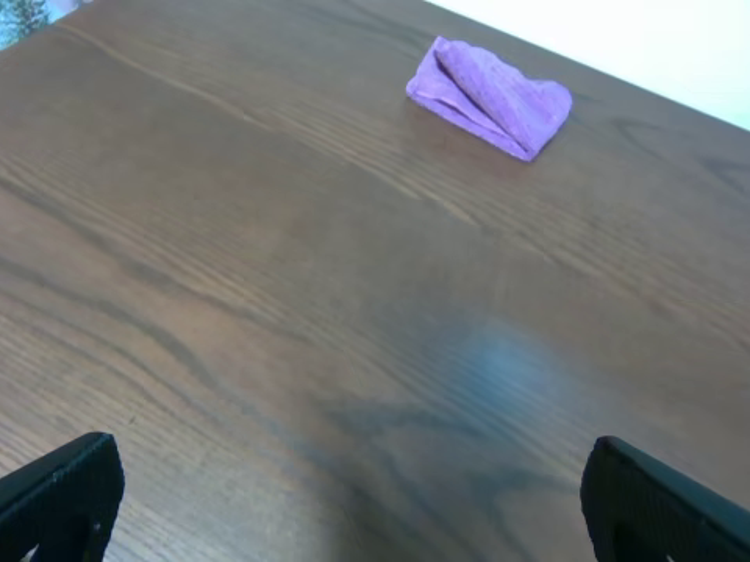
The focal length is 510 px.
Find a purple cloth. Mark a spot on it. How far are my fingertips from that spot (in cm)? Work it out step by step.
Where the fingertips would meet: pixel (342, 461), depth ≈ 9.5 cm
Purple cloth: pixel (508, 108), depth ≈ 51.7 cm
Ahead = object depth - fingertip depth = 51.7 - 9.5 = 42.2 cm
Right of the fingertips ≈ 16.6 cm
Down from the fingertips ≈ -21.1 cm
Total distance = √(ahead² + right² + down²) = √(42.2² + 16.6² + (-21.1)²) = 50.0 cm
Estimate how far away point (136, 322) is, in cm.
37.4
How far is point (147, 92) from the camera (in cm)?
51.5
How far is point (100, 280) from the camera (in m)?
0.389
